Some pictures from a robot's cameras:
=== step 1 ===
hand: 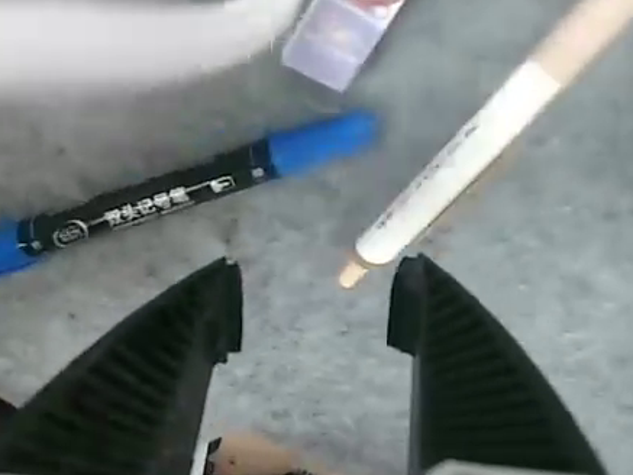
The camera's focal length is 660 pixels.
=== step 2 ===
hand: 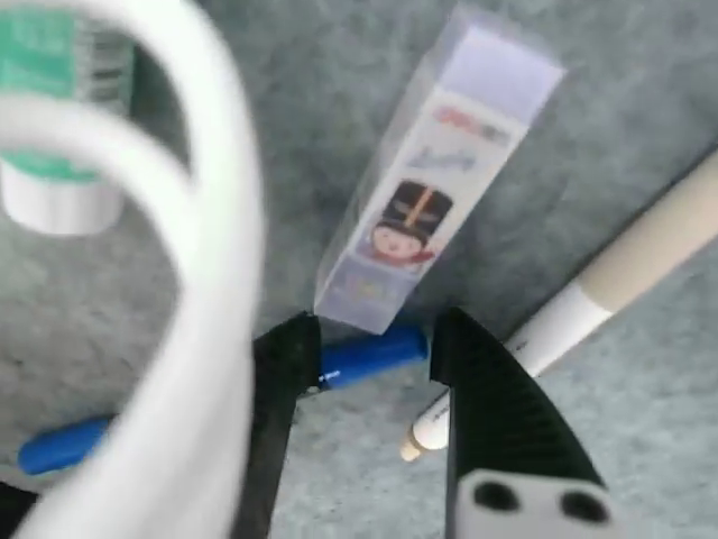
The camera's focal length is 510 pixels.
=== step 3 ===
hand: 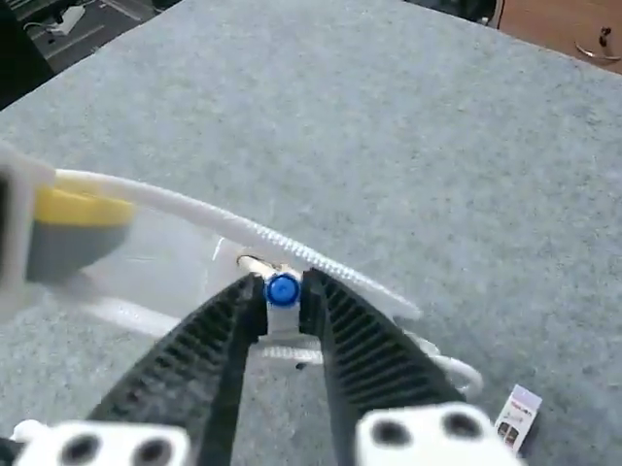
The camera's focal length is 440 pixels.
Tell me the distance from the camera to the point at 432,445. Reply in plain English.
The point at 432,445 lies at roughly 7.2 centimeters from the camera.
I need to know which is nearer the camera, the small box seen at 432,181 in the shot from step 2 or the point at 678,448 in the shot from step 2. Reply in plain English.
Between the small box seen at 432,181 in the shot from step 2 and the point at 678,448 in the shot from step 2, the lens is nearest to the small box seen at 432,181 in the shot from step 2.
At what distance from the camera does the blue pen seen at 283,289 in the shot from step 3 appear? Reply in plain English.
The distance from the camera to the blue pen seen at 283,289 in the shot from step 3 comes out to 13.5 centimeters.
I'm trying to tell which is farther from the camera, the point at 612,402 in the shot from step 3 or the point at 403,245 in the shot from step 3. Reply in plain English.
When the point at 612,402 in the shot from step 3 and the point at 403,245 in the shot from step 3 are compared by camera distance, the farther is the point at 403,245 in the shot from step 3.
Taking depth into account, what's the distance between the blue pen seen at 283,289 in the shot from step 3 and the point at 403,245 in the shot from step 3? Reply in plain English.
The blue pen seen at 283,289 in the shot from step 3 and the point at 403,245 in the shot from step 3 sit about 21.6 centimeters from each other.
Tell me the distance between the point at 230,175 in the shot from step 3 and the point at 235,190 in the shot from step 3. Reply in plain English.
The actual distance between the point at 230,175 in the shot from step 3 and the point at 235,190 in the shot from step 3 is close to 2.0 centimeters.
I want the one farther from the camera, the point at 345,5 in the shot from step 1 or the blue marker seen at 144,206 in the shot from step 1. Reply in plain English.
Between the blue marker seen at 144,206 in the shot from step 1 and the point at 345,5 in the shot from step 1, the one that lies farther from the camera is the blue marker seen at 144,206 in the shot from step 1.
